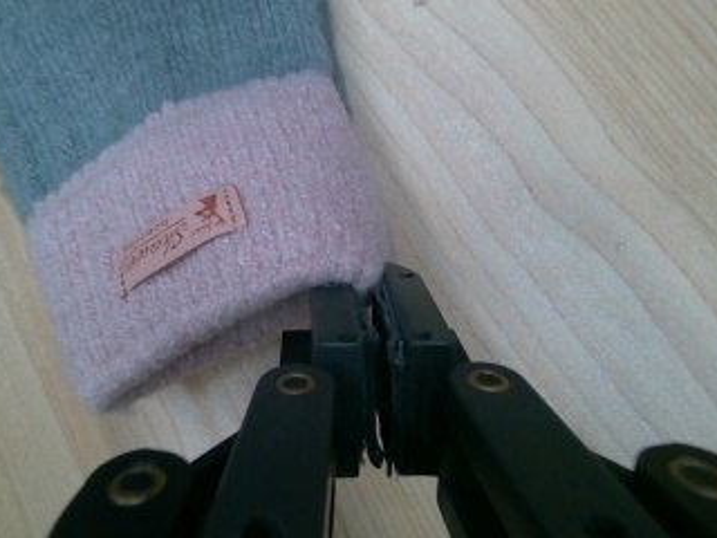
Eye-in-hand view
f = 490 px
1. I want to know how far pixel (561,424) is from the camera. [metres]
0.062 m.
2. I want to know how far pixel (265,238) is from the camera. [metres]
0.110 m.
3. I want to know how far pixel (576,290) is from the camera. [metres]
0.135 m.
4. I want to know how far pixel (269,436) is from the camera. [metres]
0.058 m.
